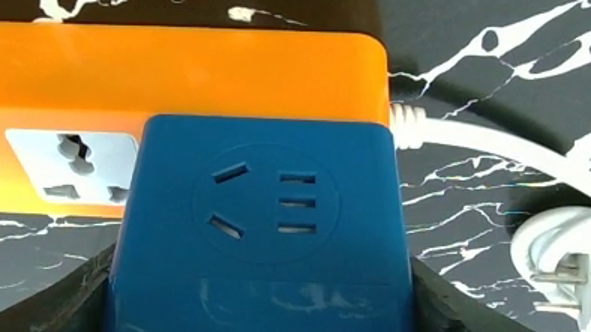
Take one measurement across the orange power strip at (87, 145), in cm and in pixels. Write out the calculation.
Actual size ≈ 5.6 cm
Edges: (85, 216), (92, 25)
Apparent size = √((92 − 85)² + (216 − 25)²) = 191 px
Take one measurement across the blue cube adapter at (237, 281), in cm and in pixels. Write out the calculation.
Actual size ≈ 5.7 cm
Edges: (110, 276), (413, 289)
Apparent size = √((413 − 110)² + (289 − 276)²) = 303 px
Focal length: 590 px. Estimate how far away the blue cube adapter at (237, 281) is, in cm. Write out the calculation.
Distance = focal length × actual size ÷ apparent size = 590 × 5.7 ÷ 303 = 11.1 cm
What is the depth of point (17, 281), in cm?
29.1
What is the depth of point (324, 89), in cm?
14.1
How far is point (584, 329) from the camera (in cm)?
21.3
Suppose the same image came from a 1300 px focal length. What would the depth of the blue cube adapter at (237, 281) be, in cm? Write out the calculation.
Distance = focal length × actual size ÷ apparent size = 1300 × 5.7 ÷ 303 = 24.5 cm
